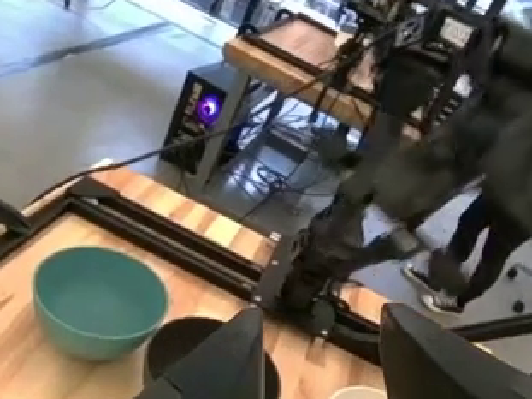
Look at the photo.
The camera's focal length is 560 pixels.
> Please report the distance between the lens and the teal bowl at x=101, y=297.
approx. 66.2 cm
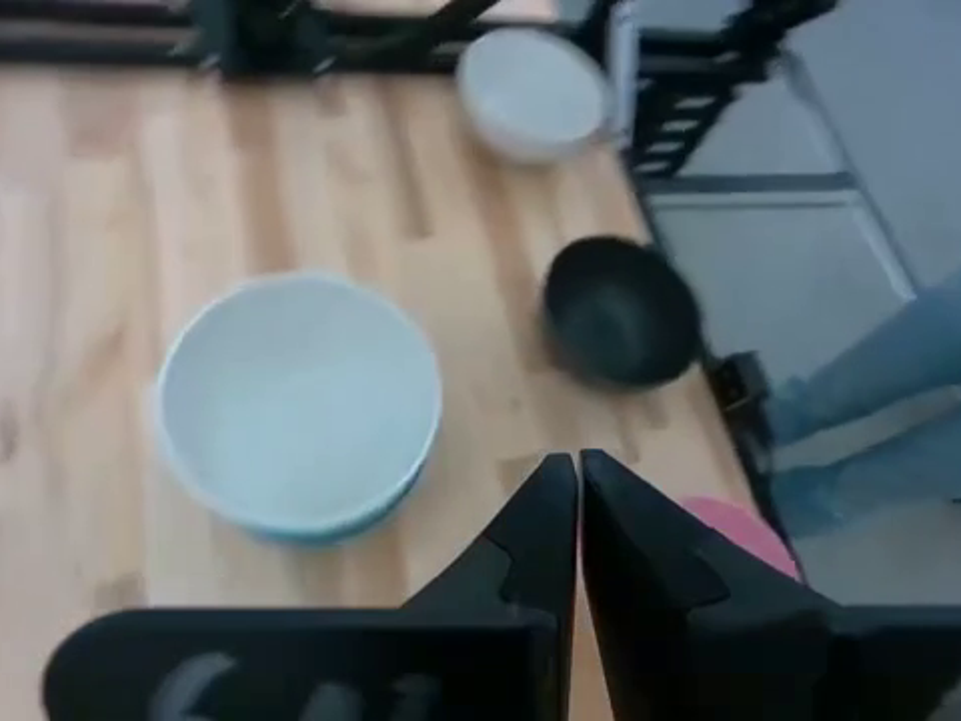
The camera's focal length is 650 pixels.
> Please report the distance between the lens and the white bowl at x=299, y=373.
approx. 39.7 cm
